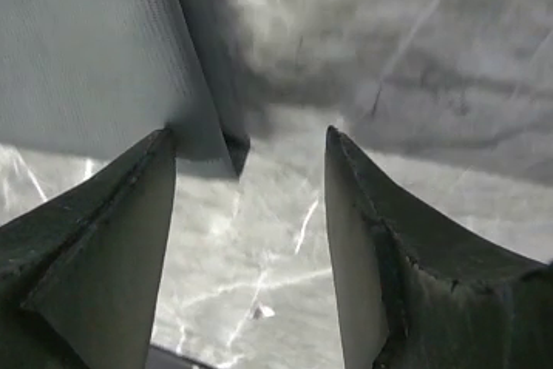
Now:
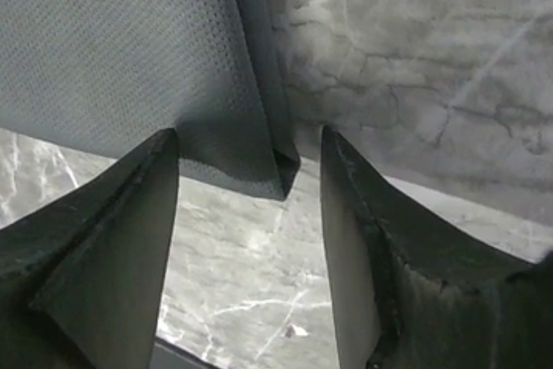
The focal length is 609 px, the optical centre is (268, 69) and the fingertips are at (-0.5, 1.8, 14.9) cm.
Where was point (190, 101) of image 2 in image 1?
[141, 94]
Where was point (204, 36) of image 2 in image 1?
[150, 30]
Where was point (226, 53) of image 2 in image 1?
[171, 45]
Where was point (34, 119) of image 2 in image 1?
out of view
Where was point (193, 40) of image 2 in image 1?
[140, 35]
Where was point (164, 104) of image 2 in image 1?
[116, 99]
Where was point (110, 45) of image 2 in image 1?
[60, 46]
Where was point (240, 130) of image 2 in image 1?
[190, 118]
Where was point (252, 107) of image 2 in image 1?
[200, 94]
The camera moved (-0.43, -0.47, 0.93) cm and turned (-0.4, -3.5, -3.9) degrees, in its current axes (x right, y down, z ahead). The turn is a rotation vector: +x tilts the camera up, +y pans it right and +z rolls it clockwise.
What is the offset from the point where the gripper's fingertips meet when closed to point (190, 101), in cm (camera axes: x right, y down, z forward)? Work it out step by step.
Same point in image 1: (141, 94)
Lens distortion: small
With the camera's turn undone = (141, 94) rotated by (0.4, 3.5, 3.9) degrees = (178, 82)
Shift in y = 82 − 101 = -19 px
Pixels from centre = 82 − 69 = 13 px
Depth = (focal length × move down − pixels from centre × move ahead) ÷ shift = (609 × (-0.47) − 13 × 0.93) ÷ (-19) = (-286.23 − 12.09) ÷ (-19) = -298.32 ÷ (-19) = 15.7 cm
Right of the camera = (x − centre x) × depth ÷ focal length = (190 − 268) × 15.7 ÷ 609 = -2.0 cm
Down from the camera = (y − centre y) × depth ÷ focal length = (101 − 69) × 15.7 ÷ 609 = 0.8 cm
From the fingertips = (right, down, depth) − fingertips = (-2.0, 0.8, 15.7) − (-0.5, 1.8, 14.9) = (-1.5, -1.0, 0.8) cm
Between the fingers? maybe
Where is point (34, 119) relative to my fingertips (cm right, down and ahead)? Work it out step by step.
Same point in image 1: out of view, so can't triangulate
Estimated depth ≈ 19.3 cm
Right of the camera = (x − centre x) × depth ÷ focal length = (34 − 268) × 19.3 ÷ 609 = -7.4 cm
Down from the camera = (y − centre y) × depth ÷ focal length = (119 − 69) × 19.3 ÷ 609 = 1.6 cm
From the fingertips = (right, down, depth) − fingertips = (-7.4, 1.6, 19.3) − (-0.5, 1.8, 14.9) = (-6.9, -0.2, 4.4) cm
Between the fingers? no
